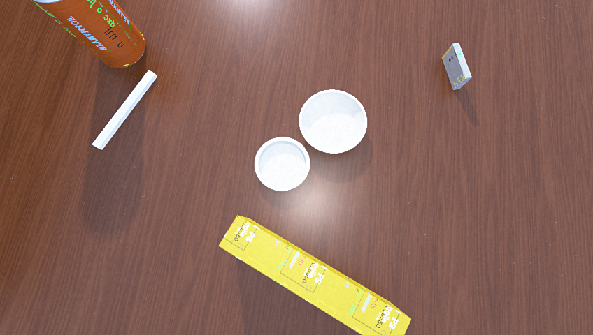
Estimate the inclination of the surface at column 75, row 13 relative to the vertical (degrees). 0 deg
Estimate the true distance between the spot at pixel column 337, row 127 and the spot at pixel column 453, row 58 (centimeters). 17.6 cm
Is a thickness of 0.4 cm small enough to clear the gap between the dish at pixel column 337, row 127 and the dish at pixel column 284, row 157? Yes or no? yes
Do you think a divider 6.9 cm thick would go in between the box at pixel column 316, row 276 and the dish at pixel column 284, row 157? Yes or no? no
